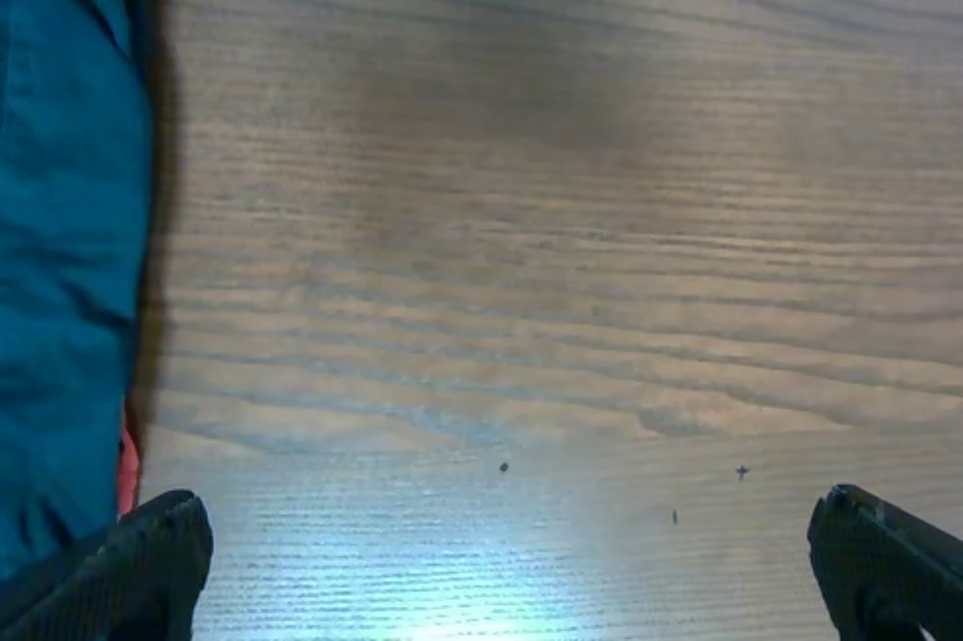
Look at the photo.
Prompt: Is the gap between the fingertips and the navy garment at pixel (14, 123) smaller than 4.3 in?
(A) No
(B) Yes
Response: A

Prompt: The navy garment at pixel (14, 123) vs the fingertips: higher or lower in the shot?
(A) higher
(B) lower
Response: A

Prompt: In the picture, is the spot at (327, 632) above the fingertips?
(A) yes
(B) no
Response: B

